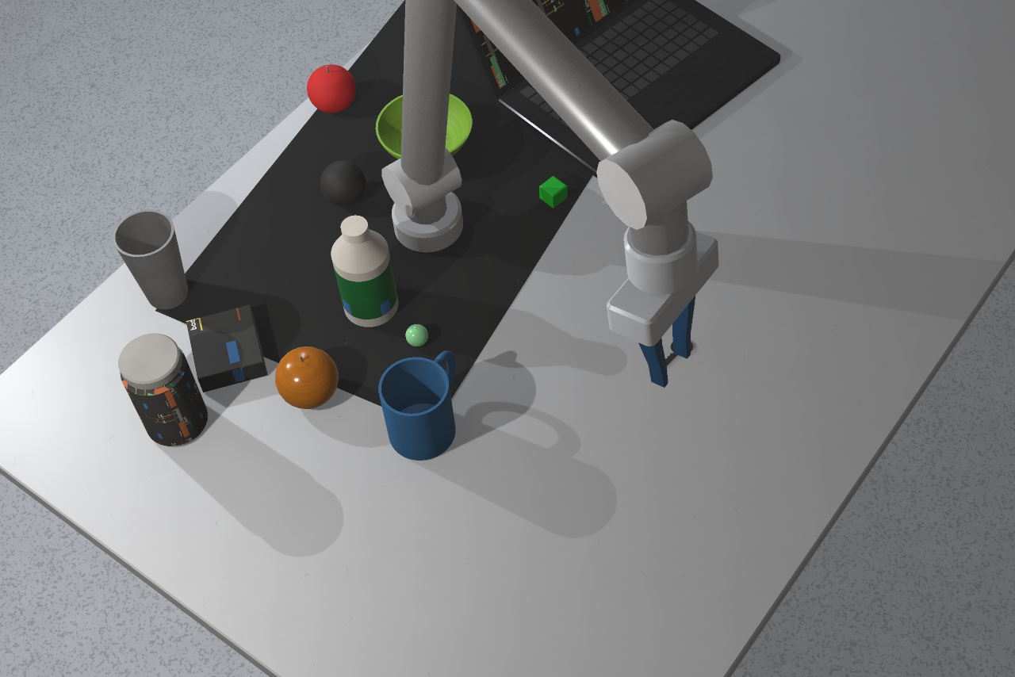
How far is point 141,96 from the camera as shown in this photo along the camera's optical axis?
9.069 feet

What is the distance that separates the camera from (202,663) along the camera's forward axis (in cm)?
206.6

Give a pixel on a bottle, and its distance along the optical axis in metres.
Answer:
(364, 273), 1.553 metres

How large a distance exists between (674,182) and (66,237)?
1720 millimetres

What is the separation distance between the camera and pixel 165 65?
110.71 inches

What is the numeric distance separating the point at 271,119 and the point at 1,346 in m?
0.671

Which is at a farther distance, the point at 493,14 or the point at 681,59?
the point at 681,59

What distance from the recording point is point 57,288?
2.492 meters

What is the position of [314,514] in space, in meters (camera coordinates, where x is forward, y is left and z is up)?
(1.494, 0.206, -0.189)

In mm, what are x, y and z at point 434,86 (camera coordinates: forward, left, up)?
(1438, 75, 259)

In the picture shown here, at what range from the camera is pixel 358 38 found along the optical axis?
9.285ft

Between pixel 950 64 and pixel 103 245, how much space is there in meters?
1.507

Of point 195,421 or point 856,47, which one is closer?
point 195,421

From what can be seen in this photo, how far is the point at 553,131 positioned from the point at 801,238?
34.4 centimetres

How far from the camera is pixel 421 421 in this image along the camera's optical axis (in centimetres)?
146.2

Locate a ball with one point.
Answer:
(416, 335)

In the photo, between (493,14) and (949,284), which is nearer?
(493,14)

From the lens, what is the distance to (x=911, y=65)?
1840mm

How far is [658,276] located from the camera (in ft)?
3.924
